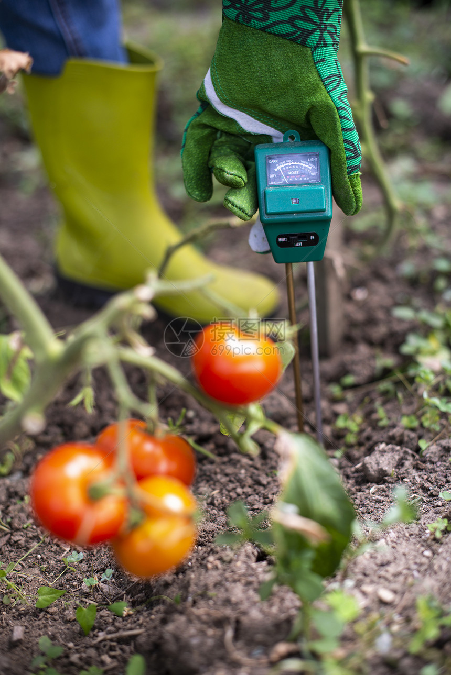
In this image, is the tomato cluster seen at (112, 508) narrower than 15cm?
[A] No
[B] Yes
B
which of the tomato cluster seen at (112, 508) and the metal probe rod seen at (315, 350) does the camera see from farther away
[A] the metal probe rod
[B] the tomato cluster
A
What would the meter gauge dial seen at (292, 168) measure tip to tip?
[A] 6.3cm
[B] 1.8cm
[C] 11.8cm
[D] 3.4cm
D
